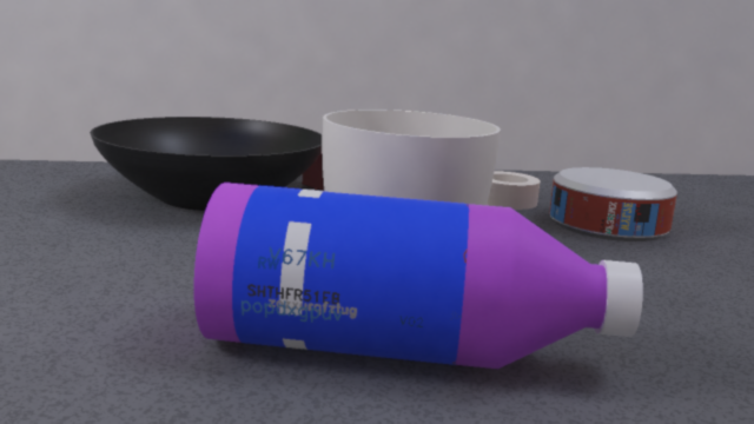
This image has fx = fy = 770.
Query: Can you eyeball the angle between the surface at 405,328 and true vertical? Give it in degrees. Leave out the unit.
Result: 15
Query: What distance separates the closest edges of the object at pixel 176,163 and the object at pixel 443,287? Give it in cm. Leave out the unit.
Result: 12.7
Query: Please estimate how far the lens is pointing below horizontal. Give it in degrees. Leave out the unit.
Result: 15
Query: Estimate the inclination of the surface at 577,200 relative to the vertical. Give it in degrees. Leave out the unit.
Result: 0
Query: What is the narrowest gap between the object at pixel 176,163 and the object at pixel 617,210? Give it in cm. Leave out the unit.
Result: 16.6
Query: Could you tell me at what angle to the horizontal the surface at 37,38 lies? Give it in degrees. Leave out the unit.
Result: 90
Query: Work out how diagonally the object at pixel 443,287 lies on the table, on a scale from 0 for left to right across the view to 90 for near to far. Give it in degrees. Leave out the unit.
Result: 6
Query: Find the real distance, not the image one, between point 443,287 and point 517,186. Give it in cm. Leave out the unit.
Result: 31.1
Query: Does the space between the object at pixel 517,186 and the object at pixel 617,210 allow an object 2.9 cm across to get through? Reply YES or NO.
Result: NO.
